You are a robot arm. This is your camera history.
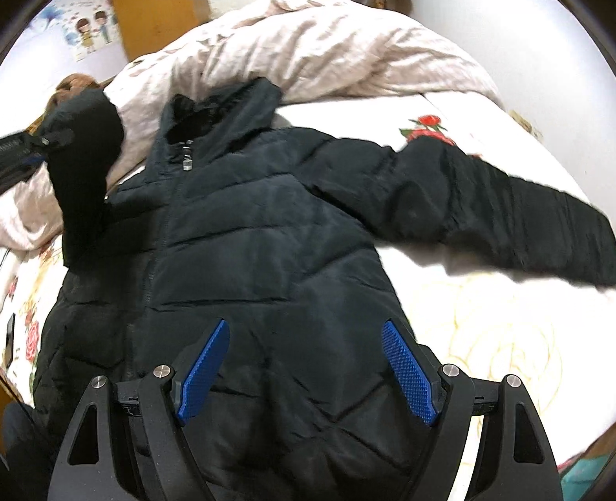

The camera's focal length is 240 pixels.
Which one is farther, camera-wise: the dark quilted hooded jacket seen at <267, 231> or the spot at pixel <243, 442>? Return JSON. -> {"estimate": "dark quilted hooded jacket seen at <267, 231>"}
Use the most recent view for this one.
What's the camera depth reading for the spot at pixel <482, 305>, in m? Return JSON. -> {"estimate_m": 0.177}
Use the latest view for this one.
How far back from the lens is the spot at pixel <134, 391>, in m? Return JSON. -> {"estimate_m": 0.058}
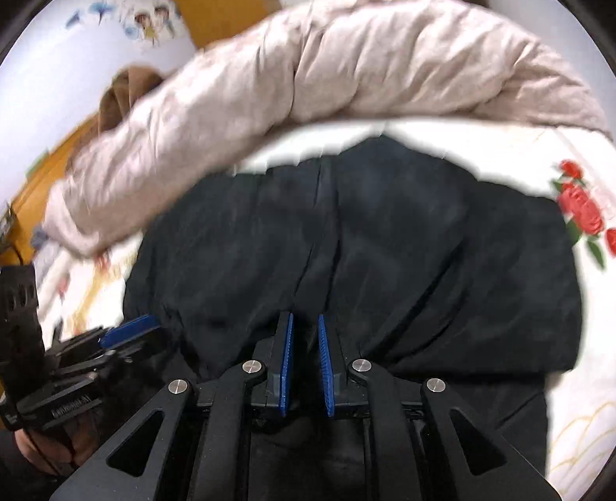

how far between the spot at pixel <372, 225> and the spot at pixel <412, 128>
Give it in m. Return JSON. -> {"estimate_m": 0.332}
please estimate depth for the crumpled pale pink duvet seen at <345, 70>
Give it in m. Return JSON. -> {"estimate_m": 0.340}
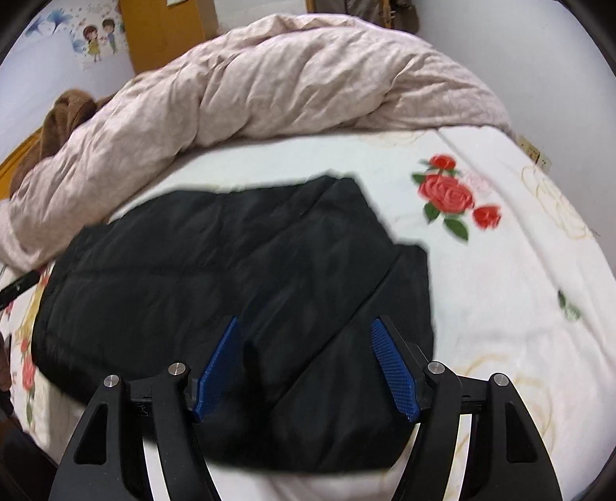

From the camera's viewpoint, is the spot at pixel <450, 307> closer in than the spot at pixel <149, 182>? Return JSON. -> {"estimate": true}
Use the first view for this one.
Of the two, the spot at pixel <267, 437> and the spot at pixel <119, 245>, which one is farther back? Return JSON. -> {"estimate": "spot at pixel <119, 245>"}
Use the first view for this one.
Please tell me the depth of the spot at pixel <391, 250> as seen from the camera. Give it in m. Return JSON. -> {"estimate_m": 0.229}
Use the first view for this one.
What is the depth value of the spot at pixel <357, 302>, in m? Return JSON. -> {"estimate_m": 0.170}
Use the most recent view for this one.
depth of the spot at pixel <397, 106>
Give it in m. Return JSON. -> {"estimate_m": 0.423}
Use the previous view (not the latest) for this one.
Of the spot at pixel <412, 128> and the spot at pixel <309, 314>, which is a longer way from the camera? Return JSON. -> {"estimate": "spot at pixel <412, 128>"}
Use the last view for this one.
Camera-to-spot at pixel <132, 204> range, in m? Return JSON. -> {"estimate_m": 0.442}
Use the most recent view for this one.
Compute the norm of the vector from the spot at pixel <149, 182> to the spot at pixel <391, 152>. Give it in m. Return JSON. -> {"estimate_m": 0.557}
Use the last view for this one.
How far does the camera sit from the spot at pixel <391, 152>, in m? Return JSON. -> {"estimate_m": 0.408}
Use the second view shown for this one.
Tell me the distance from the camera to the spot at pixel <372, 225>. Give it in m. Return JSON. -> {"estimate_m": 0.136}
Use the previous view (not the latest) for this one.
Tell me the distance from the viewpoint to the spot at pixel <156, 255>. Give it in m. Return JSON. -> {"estimate_m": 0.222}
